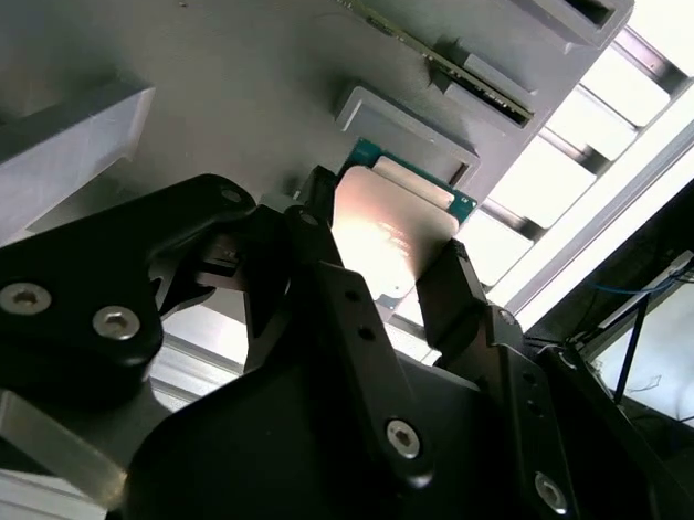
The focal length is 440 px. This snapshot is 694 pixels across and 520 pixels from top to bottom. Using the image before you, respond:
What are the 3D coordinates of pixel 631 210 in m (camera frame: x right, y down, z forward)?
(0.132, -0.023, 0.201)

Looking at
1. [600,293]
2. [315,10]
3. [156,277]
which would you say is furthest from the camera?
[600,293]

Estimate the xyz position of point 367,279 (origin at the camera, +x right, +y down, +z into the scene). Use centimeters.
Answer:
(0.7, 0.7, 15.6)

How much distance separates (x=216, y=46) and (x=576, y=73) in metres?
0.14

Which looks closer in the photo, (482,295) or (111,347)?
(111,347)

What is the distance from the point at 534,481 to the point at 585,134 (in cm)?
16.2

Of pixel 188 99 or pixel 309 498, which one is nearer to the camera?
pixel 309 498

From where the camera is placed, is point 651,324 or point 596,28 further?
point 651,324

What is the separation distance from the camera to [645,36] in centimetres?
16.3

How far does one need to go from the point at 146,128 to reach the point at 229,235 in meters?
0.10

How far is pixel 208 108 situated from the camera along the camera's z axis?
172mm

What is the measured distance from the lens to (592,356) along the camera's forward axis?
1.22 meters

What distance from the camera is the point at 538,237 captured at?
0.692ft

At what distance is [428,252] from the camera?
152 millimetres

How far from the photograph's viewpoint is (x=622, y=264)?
1207 mm

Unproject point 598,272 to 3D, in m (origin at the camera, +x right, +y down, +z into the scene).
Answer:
(0.718, 0.035, 1.245)

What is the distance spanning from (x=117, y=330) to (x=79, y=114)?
10.0 cm

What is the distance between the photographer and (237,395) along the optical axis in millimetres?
66

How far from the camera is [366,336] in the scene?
0.08 m

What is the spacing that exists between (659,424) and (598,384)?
178.4 cm

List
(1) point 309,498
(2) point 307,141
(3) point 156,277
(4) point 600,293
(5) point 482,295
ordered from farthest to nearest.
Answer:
1. (4) point 600,293
2. (2) point 307,141
3. (5) point 482,295
4. (3) point 156,277
5. (1) point 309,498

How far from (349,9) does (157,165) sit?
3.94 inches

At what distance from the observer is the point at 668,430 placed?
1.49 m
